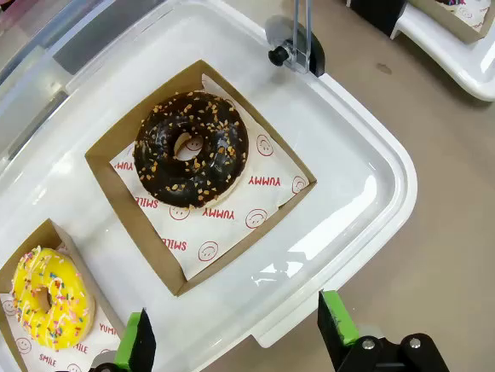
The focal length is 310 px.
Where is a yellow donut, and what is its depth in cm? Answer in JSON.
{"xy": [54, 306], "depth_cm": 22.4}
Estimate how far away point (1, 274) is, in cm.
25.3
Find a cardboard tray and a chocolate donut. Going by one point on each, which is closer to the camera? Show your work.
Cardboard tray: pixel (121, 136), depth ≈ 25.2 cm
Chocolate donut: pixel (192, 183), depth ≈ 21.8 cm
Depths: 21.8 < 25.2
Closer: chocolate donut
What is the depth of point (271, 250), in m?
0.236
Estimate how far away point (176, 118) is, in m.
0.225
